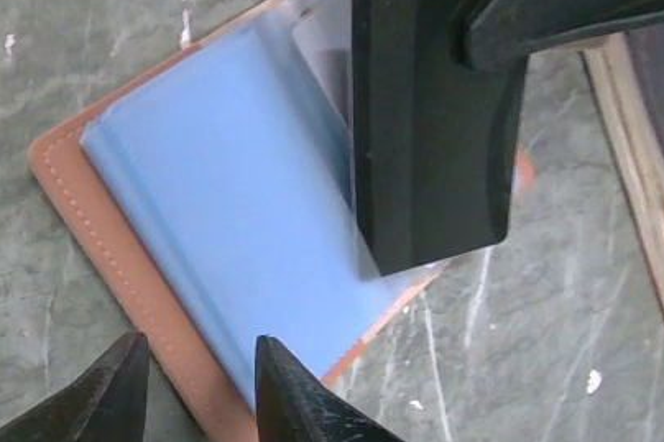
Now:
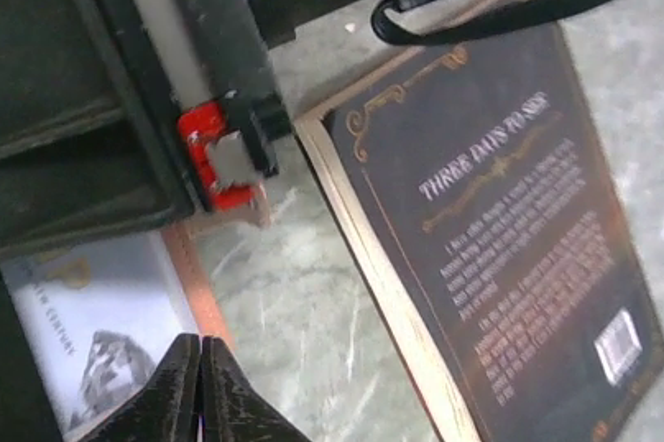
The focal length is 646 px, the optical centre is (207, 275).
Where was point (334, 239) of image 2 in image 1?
[601, 138]
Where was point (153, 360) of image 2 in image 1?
hidden
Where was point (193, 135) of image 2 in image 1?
out of view
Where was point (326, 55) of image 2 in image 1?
out of view
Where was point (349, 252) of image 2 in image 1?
[611, 151]
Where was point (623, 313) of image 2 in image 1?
out of view
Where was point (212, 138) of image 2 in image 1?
out of view
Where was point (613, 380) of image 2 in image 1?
out of view
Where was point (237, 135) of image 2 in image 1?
out of view
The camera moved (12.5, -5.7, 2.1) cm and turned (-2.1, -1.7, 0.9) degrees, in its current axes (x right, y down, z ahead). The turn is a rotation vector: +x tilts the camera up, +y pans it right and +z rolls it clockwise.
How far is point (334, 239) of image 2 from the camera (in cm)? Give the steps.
Match in image 1: (601, 138)
Lens distortion: small
Corrected for the turn = (601, 138) rotated by (2.1, 1.7, -0.9) degrees = (629, 104)
Shift in x = 629 - 334 = 295 px
Pixels from centre = 629 - 207 = 422 px
Depth = (focal length * move right - pixels from centre * move ahead) / shift = (646 * 12.5 - 422 * 2.1) / 295 = (8075 - 886.2) / 295 = 7188.8 / 295 = 24.4 cm
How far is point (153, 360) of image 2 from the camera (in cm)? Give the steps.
Match in image 1: hidden, so can't triangulate
Estimated depth: about 19.8 cm
